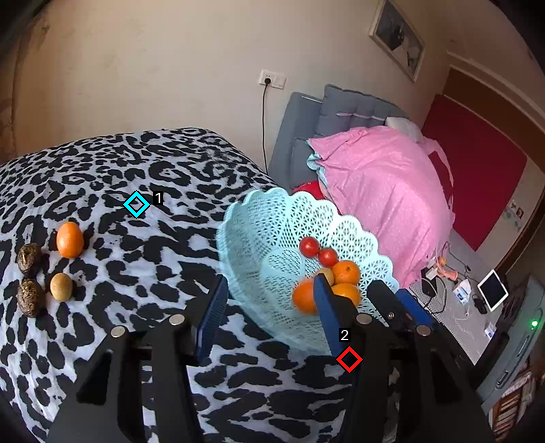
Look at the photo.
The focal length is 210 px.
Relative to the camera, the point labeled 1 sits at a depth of 242 mm.
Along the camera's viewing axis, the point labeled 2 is 61 mm out.
